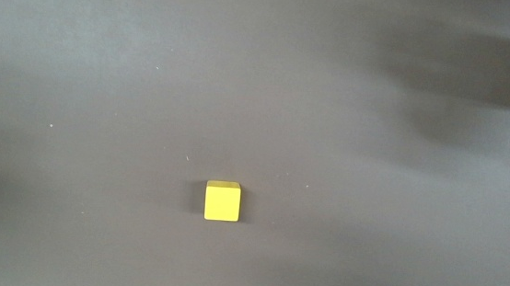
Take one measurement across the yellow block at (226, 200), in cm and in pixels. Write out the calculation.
Actual span ≈ 5.1 cm
Opposite edges: (205, 199), (240, 202)
Apparent span = √((240 - 205)² + (202 - 199)²) = 35 px
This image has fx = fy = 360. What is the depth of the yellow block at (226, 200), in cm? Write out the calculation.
Distance = focal length · actual span / apparent span = 360 · 5.1 / 35 = 52.5 cm
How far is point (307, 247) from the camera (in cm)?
57.7
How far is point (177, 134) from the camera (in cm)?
55.7
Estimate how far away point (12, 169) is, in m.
0.578
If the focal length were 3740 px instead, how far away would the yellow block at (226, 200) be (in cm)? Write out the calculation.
Distance = focal length · actual span / apparent span = 3740 · 5.1 / 35 = 545.0 cm
